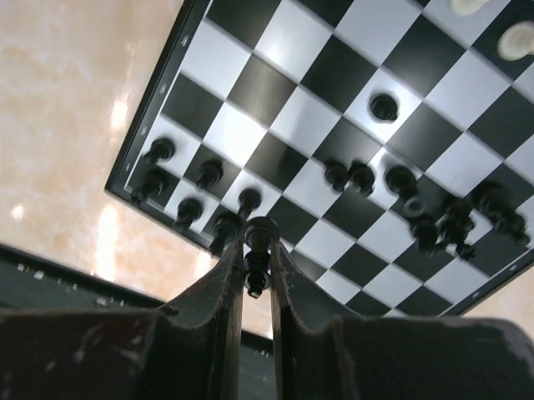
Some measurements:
More than 3 cm wide: is that true of the black pawn at x=162, y=150? No.
